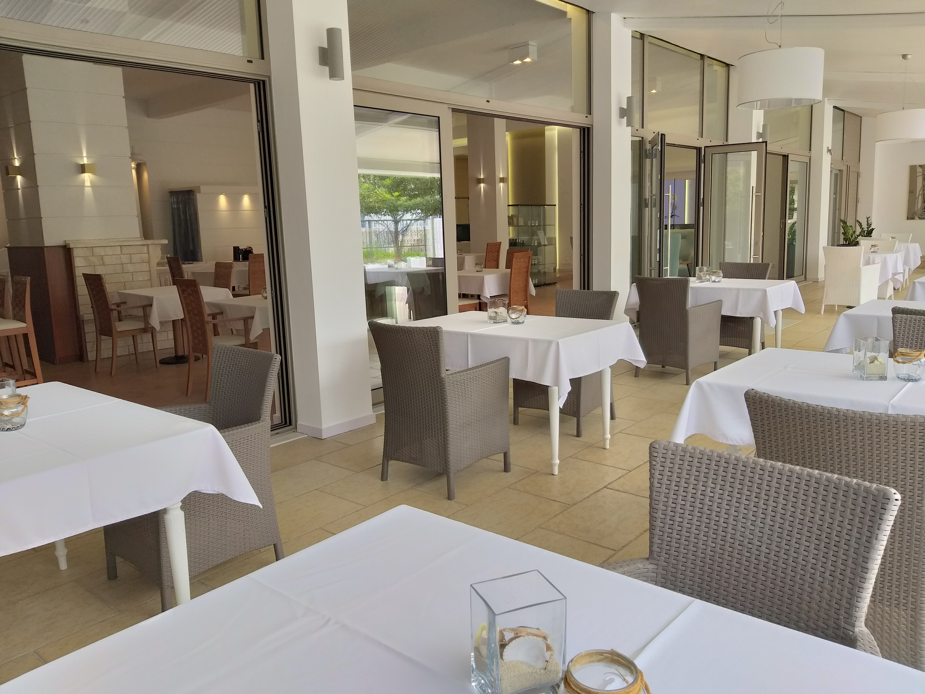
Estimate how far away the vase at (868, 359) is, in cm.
250.3
